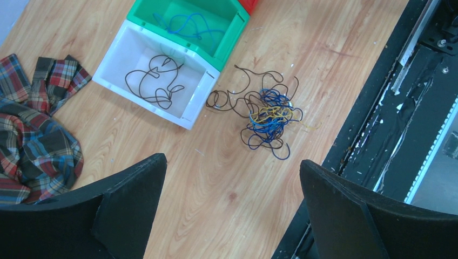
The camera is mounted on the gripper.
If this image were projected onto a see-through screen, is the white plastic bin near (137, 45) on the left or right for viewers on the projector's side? left
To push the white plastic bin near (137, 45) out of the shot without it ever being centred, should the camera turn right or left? right
